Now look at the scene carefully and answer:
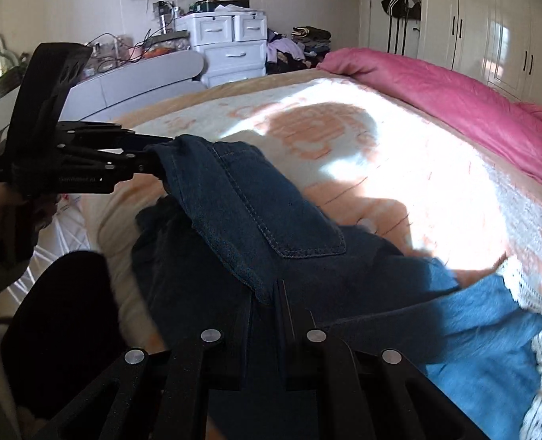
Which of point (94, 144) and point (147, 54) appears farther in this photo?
point (147, 54)

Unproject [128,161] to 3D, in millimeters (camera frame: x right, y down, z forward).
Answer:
(-104, -44, 155)

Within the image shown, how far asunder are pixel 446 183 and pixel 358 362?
0.40m

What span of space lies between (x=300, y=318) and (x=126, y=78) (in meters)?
1.38

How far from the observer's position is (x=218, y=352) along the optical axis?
68 mm

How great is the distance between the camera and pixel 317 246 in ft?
0.56

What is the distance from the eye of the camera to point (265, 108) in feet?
1.67

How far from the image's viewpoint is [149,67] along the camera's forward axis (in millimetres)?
1004

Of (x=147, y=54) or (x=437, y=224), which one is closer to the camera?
(x=437, y=224)

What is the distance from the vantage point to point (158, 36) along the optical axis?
102.4 cm

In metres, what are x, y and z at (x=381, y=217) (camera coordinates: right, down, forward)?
(0.132, -0.004, 0.272)

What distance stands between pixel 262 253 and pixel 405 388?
0.332 ft

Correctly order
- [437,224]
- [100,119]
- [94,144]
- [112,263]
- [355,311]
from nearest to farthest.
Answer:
[355,311] → [94,144] → [112,263] → [437,224] → [100,119]

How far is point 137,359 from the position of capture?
0.06 m

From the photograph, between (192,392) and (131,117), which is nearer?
(192,392)

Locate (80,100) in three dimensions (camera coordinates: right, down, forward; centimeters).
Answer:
(-92.7, -60.9, 83.3)

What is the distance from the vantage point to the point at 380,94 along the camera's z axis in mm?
738

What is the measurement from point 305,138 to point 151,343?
378mm

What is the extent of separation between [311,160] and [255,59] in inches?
59.90

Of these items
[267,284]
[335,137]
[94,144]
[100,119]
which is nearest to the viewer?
[267,284]

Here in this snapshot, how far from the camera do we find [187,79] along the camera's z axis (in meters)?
1.19

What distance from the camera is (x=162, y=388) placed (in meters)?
0.06

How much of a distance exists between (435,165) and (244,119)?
1.257ft
